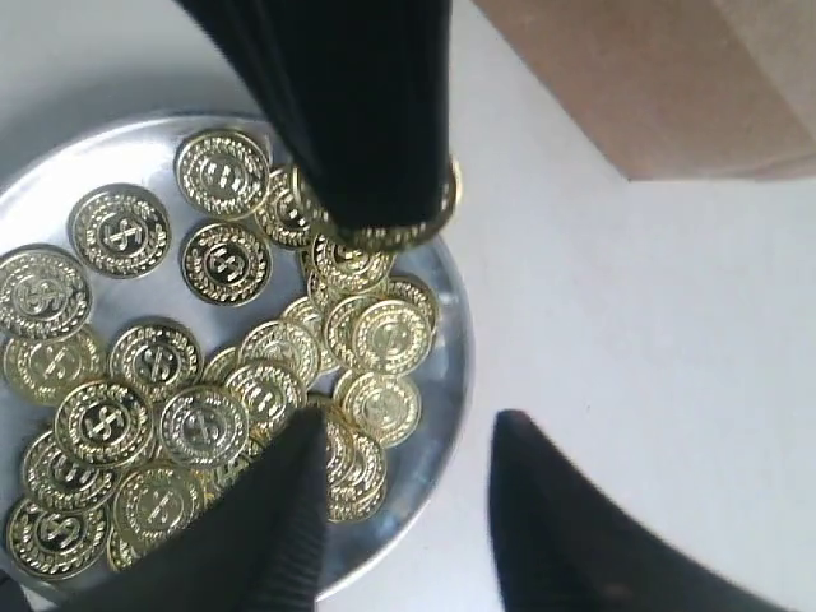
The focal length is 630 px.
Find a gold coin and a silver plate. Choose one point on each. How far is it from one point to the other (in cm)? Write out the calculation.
Gold coin: pixel (43, 370), depth: about 23.3 cm
Silver plate: pixel (134, 152), depth: about 22.9 cm
Difference in the image plane: about 8.7 cm
Depth difference = 23.3 - 22.9 = 0.4 cm
Total distance = sqrt(difference in the image plane^2 + depth difference^2) = sqrt(8.7^2 + 0.4^2) = 8.7 cm
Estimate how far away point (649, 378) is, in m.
0.305
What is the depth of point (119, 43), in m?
0.230
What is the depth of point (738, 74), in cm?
19.0
